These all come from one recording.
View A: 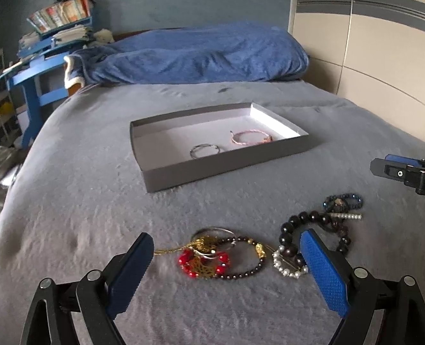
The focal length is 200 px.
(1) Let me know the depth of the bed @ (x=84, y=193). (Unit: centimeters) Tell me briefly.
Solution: That's 24.3 cm.
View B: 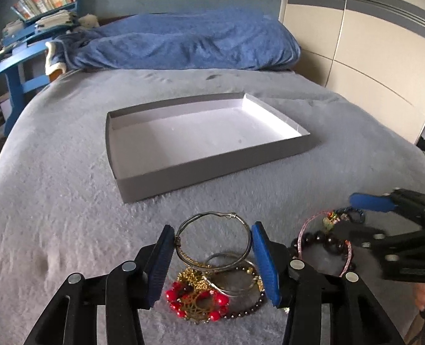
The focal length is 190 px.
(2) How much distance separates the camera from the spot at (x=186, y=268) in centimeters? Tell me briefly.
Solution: It's 14.9 cm away.
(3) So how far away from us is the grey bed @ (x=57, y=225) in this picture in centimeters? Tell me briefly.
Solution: 15.6 cm from the camera.
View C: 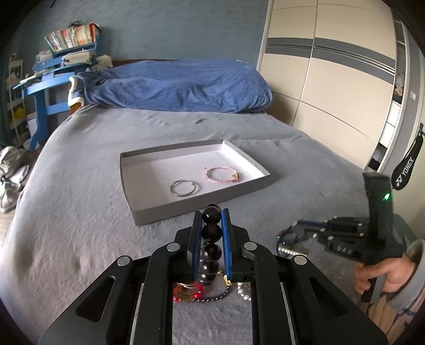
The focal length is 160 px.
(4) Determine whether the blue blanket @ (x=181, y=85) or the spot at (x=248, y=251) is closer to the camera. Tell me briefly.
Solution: The spot at (x=248, y=251) is nearer the lens.
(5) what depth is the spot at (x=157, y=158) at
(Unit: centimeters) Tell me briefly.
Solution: 38.5 cm or so.
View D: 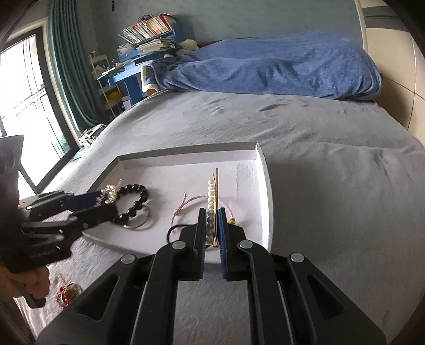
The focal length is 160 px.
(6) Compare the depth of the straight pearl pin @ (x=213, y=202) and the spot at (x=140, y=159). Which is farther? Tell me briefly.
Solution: That's the spot at (x=140, y=159).
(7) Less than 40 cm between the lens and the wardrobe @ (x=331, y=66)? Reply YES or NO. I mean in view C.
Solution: NO.
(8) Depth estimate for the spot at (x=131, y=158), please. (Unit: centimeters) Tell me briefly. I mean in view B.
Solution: I'd estimate 24.9 cm.
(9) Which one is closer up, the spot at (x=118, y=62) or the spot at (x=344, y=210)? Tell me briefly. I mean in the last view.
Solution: Pretty sure it's the spot at (x=344, y=210).
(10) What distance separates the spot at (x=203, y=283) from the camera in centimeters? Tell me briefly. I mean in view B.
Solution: 13.6 cm, roughly.
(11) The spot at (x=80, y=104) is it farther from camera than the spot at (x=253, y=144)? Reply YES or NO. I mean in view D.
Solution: YES.
